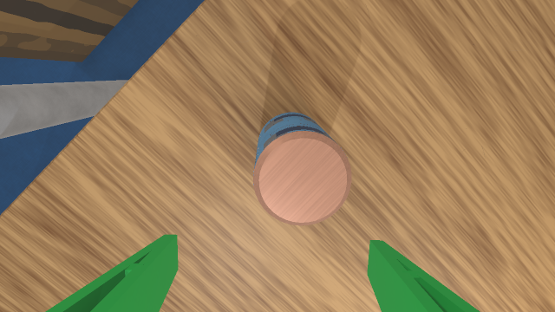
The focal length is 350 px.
Along the gripper's forward direction, how far do the fingertips have left to the can? (in cm)
=> 11.9 centimeters
sideways offset the can vs gripper
(in cm)
=> 1.6 centimeters right
How distant is the spot at pixel column 375, row 103 from the gripper fingertips? (in cm)
=> 26.3 centimeters
Please report the distance between the fingertips and the spot at pixel column 272, row 296. (in cm)
=> 30.3 centimeters
By how much should the gripper move forward to bring its tips level with the spot at pixel column 541, row 177? (in cm)
=> 25.0 centimeters
Sideways adjustment for the spot at pixel column 541, row 177? (in cm)
=> 27.5 centimeters right
